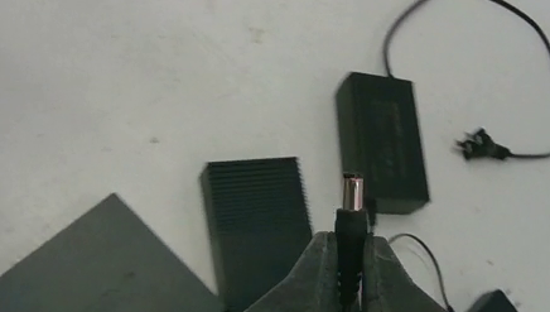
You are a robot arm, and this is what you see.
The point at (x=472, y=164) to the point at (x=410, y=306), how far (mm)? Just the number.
413
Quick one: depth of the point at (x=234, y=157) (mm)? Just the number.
408
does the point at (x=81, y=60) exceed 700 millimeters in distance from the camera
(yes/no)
No
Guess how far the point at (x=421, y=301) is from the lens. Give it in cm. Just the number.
9.0
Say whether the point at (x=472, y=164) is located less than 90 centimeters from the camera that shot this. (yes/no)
Yes
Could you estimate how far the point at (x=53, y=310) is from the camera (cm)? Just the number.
31.4
